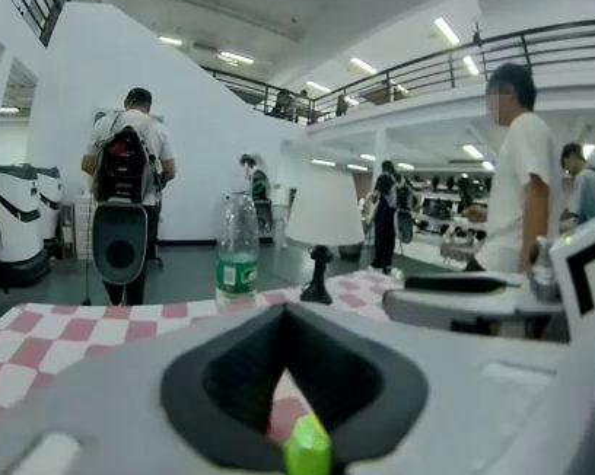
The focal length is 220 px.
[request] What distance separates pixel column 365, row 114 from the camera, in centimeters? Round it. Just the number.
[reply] 367
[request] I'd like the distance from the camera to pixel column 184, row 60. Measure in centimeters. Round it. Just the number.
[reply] 215
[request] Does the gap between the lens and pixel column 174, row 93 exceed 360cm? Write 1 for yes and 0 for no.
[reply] 0
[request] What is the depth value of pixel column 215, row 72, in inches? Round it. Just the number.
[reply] 141
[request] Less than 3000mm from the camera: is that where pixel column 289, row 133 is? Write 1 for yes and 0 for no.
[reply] 0
